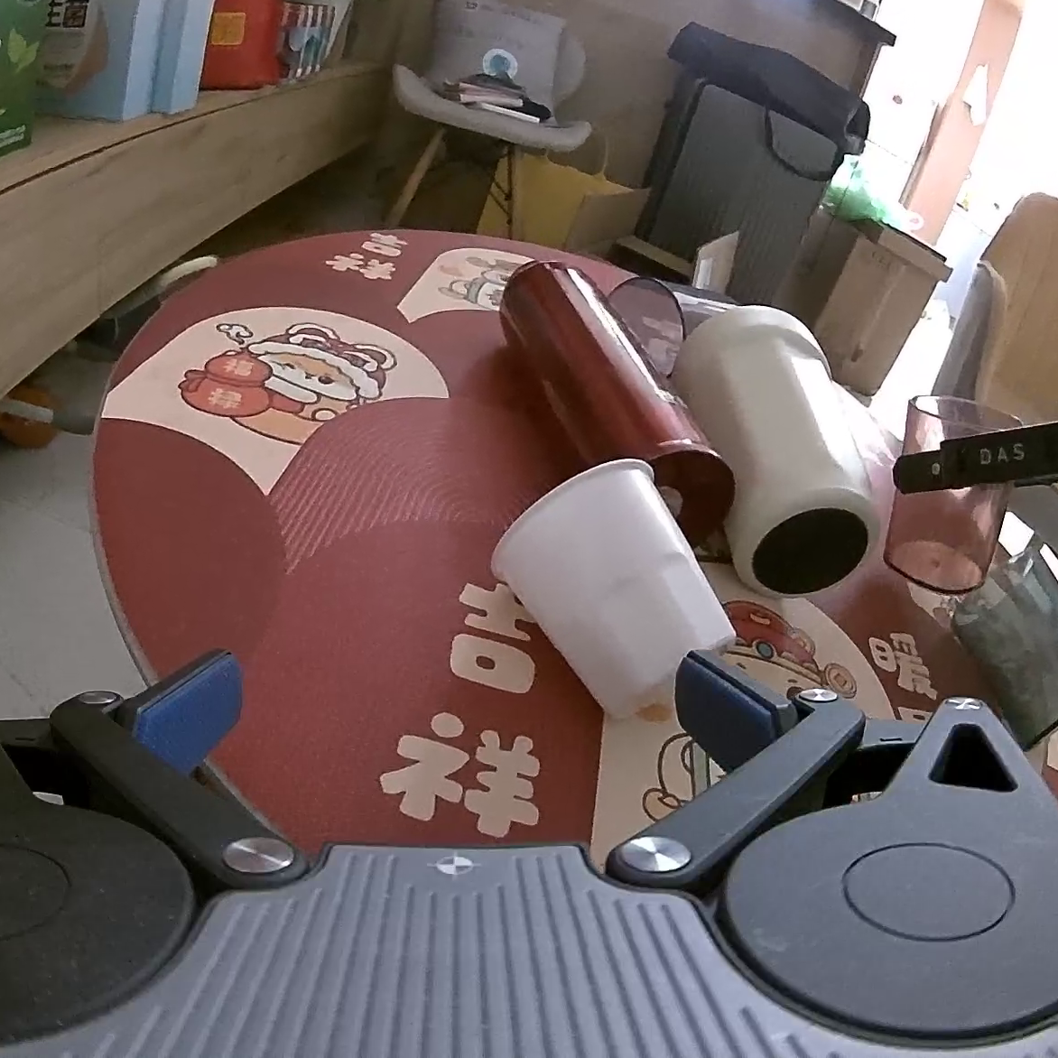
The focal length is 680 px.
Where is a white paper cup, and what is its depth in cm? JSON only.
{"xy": [599, 562], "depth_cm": 19.2}
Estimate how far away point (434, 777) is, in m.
0.18
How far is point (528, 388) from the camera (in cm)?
35.8
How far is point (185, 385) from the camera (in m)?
0.28
